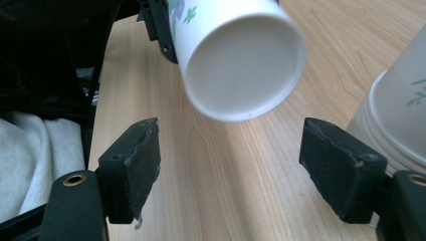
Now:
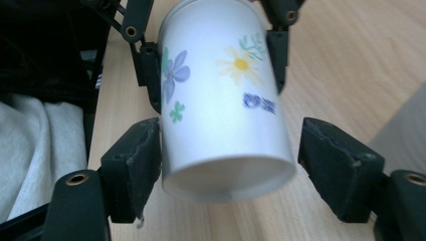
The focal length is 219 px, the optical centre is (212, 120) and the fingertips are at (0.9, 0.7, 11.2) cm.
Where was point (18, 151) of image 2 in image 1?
[20, 164]
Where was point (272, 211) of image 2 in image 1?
[257, 209]
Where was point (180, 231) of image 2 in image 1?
[174, 232]
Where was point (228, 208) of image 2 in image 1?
[218, 209]
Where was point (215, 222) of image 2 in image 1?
[206, 222]
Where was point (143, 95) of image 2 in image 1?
[138, 109]
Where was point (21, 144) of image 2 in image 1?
[23, 157]
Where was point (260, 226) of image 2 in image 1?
[247, 224]
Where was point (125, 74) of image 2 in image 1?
[120, 90]
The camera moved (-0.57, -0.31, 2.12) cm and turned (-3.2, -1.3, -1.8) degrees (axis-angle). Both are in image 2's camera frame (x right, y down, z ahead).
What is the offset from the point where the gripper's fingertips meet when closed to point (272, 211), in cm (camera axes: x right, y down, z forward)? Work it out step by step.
Match in image 1: (257, 209)
Lens distortion: small
Corrected for the turn = (257, 209) rotated by (3.2, 1.3, 1.8) degrees = (259, 197)
Shift in y = 197 − 211 = -14 px
Pixels from centre = 197 − 120 = 77 px
Depth = (focal length × move down − pixels from centre × move ahead) ÷ shift = (219 × (-0.31) − 77 × 2.12) ÷ (-14) = (-67.89 − 163.24) ÷ (-14) = -231.13 ÷ (-14) = 16.5 cm
Right of the camera = (x − centre x) × depth ÷ focal length = (272 − 212) × 16.5 ÷ 219 = 4.5 cm
Down from the camera = (y − centre y) × depth ÷ focal length = (211 − 120) × 16.5 ÷ 219 = 6.9 cm
From the fingertips = (right, down, depth) − fingertips = (4.5, 6.9, 16.5) − (0.9, 0.7, 11.2) = (3.6, 6.2, 5.3) cm
If I closed now, would that point be between the fingertips? no
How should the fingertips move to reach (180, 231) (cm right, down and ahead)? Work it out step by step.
Match in image 1: (174, 232)
Lens distortion: small
Corrected for the turn = (174, 232) rotated by (3.2, 1.3, 1.8) degrees = (177, 215)
Shift in y = 215 − 231 = -16 px
Pixels from centre = 215 − 120 = 95 px
Depth = (focal length × move down − pixels from centre × move ahead) ÷ shift = (219 × (-0.31) − 95 × 2.12) ÷ (-16) = (-67.89 − 201.4) ÷ (-16) = -269.29 ÷ (-16) = 16.8 cm
Right of the camera = (x − centre x) × depth ÷ focal length = (180 − 212) × 16.8 ÷ 219 = -2.5 cm
Down from the camera = (y − centre y) × depth ÷ focal length = (231 − 120) × 16.8 ÷ 219 = 8.5 cm
From the fingertips = (right, down, depth) − fingertips = (-2.5, 8.5, 16.8) − (0.9, 0.7, 11.2) = (-3.4, 7.8, 5.6) cm
If I closed now, would that point be between the fingertips? no
